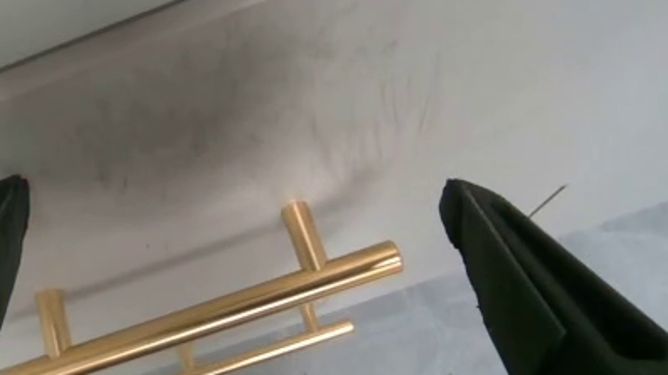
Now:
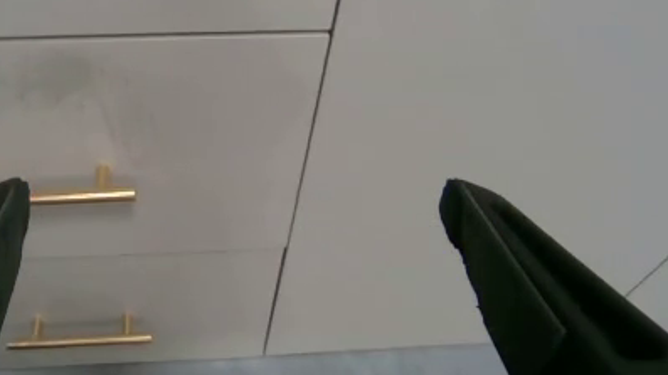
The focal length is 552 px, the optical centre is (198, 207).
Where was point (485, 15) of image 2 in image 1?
out of view
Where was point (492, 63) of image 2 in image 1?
out of view
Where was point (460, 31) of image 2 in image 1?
out of view
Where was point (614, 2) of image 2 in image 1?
out of view
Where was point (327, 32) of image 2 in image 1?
out of view
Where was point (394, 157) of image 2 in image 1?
out of view
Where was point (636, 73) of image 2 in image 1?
out of view
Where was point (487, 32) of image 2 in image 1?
out of view
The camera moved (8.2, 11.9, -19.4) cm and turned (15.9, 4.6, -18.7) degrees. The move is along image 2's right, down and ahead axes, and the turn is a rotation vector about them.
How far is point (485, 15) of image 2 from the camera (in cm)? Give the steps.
Same point in image 1: out of view, so can't triangulate
Estimated depth ≈ 34.3 cm
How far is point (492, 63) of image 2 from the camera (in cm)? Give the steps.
Same point in image 1: out of view, so can't triangulate
Estimated depth ≈ 37.2 cm
